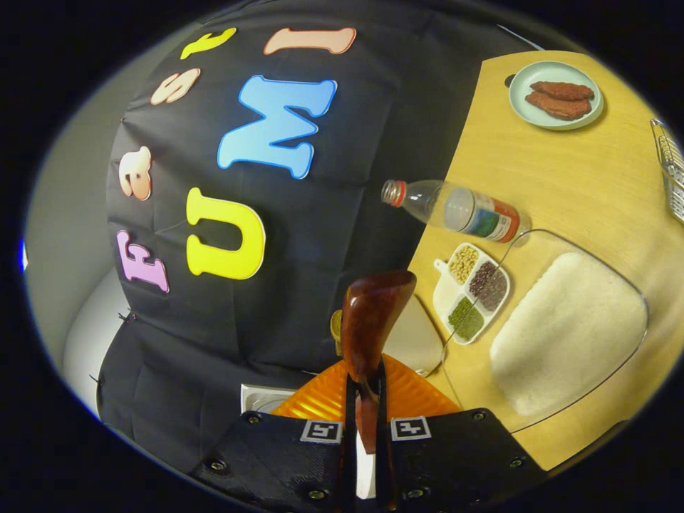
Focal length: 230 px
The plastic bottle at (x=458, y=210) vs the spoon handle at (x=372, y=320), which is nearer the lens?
the spoon handle
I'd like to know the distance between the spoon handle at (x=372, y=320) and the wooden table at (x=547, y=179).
33.3 cm
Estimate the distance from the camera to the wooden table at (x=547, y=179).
20.4 cm
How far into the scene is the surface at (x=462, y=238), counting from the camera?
40.2 cm
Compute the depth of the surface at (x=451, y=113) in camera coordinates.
45.4 cm
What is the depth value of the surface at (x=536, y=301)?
19.9 cm
